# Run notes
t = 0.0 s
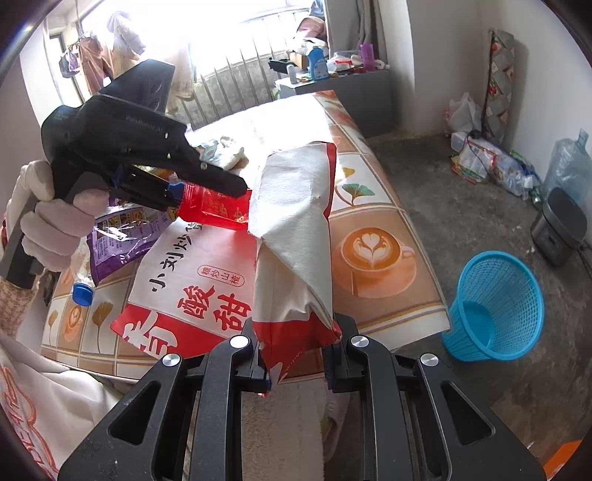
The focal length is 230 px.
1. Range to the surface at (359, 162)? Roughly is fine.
10 inches
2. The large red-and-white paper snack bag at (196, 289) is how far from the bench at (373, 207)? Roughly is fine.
6 inches
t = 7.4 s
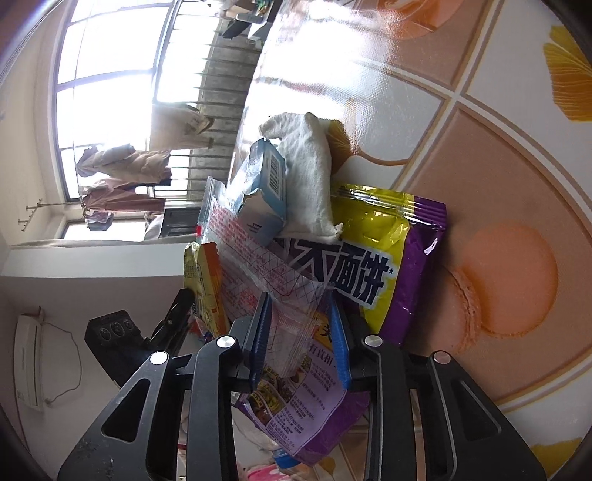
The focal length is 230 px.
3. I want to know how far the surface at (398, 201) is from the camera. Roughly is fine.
4 inches
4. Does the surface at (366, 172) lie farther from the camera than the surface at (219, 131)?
No
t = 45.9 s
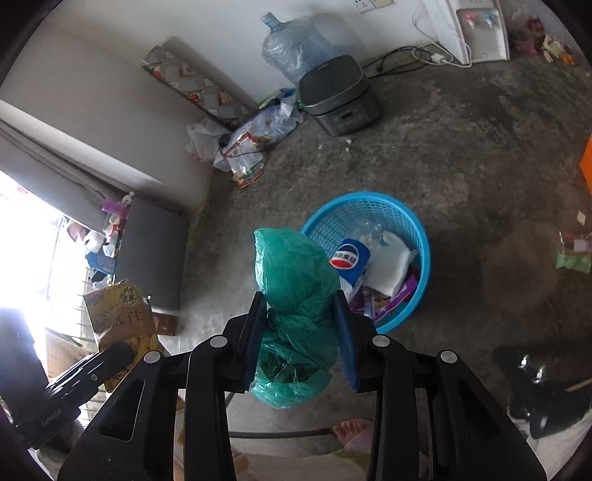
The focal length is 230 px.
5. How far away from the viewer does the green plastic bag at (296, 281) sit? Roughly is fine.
5 inches
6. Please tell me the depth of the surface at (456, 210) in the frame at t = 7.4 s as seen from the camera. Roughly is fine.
3 inches
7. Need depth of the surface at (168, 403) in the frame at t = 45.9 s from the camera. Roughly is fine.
2 inches
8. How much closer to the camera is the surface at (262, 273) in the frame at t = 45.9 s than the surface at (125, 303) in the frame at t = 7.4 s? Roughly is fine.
40 inches
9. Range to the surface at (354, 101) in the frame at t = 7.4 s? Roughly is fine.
6 inches
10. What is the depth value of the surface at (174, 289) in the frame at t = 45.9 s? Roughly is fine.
43 inches
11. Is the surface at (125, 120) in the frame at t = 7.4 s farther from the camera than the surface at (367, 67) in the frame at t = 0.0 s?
Yes
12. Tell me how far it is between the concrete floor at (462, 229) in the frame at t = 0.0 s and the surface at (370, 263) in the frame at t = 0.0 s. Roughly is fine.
30 inches
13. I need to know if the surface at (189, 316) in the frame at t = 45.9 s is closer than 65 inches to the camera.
Yes
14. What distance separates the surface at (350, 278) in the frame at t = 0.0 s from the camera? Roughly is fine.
6 inches
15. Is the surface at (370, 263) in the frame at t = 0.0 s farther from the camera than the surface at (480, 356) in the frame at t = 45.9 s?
No
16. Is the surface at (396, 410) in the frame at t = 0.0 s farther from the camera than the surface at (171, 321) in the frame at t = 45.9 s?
No
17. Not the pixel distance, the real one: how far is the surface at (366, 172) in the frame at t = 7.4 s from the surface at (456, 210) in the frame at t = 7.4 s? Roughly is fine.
3 inches
